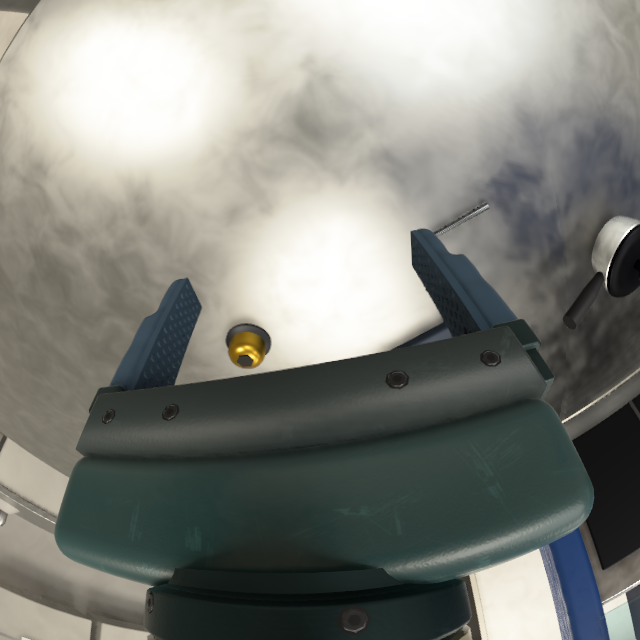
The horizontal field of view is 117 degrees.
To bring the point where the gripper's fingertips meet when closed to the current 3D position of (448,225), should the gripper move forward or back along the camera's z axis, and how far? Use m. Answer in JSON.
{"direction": "forward", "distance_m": 0.135}

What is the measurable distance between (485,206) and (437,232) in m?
0.059

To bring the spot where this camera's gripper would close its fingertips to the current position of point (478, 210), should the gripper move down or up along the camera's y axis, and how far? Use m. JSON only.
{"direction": "up", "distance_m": 0.085}

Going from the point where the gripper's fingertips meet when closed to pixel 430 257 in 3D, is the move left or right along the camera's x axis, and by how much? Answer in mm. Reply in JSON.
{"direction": "right", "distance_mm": 54}

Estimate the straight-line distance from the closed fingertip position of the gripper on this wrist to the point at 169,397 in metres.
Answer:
0.097

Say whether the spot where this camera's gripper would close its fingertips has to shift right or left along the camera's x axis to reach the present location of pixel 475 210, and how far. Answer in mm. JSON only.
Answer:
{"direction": "right", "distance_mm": 166}

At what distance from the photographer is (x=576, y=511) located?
0.031m

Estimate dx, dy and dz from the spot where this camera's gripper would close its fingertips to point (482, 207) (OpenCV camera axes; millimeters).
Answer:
(173, -88, 122)

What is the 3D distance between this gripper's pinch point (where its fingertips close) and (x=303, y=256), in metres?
0.163

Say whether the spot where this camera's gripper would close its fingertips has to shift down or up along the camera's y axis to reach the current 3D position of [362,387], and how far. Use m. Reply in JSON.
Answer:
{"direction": "down", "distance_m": 0.038}

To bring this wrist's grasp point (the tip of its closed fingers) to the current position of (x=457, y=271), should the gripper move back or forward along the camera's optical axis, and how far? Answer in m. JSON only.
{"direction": "back", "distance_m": 0.045}

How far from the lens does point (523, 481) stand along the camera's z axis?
0.037 m

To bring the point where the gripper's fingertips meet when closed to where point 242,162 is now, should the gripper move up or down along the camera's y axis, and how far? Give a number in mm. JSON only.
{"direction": "up", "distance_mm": 113}

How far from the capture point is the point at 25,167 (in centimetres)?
20.6

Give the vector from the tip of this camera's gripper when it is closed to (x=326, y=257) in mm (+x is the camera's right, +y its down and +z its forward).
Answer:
(17, -38, 160)

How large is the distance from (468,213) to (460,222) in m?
0.013

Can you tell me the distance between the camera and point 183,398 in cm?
6.7

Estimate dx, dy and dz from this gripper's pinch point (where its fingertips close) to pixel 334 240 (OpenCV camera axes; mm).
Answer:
(24, -53, 149)

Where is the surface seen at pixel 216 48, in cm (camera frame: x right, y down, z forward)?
(-8.4, -22.2, 17.9)
